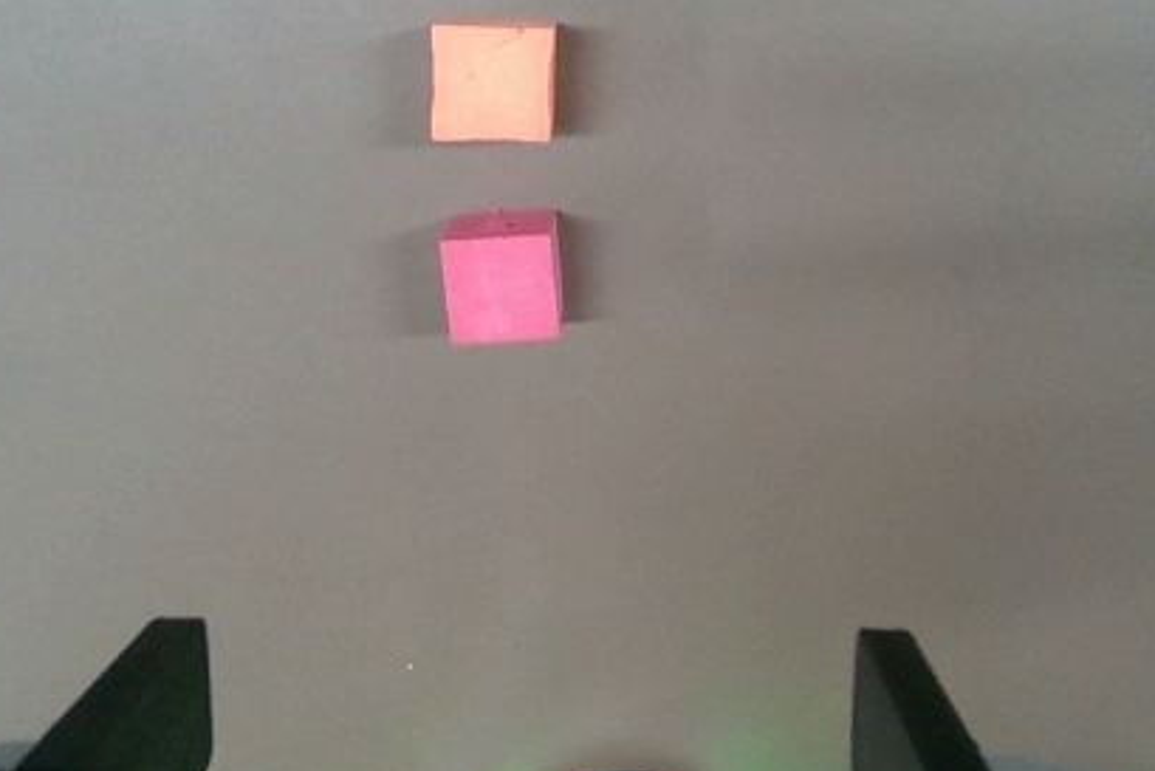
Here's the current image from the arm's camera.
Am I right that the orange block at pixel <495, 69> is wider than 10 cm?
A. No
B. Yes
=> A
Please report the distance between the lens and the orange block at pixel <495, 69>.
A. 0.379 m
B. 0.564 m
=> B
